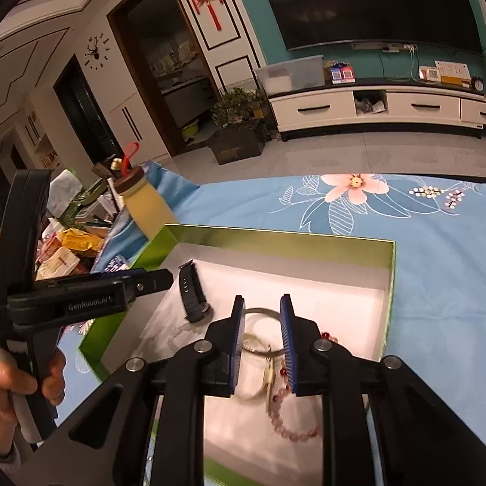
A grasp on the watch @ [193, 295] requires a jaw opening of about 2.7 centimetres.
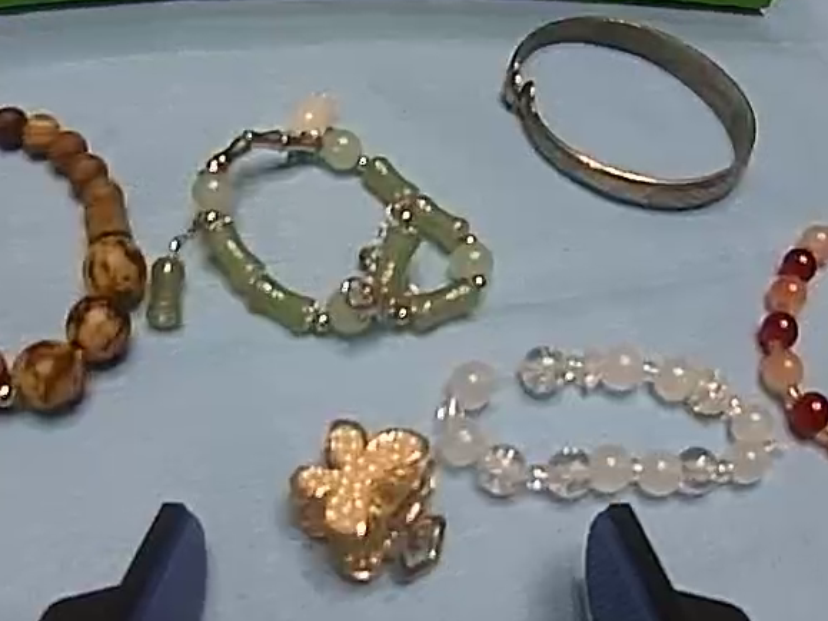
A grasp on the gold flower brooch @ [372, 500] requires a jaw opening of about 2.1 centimetres.
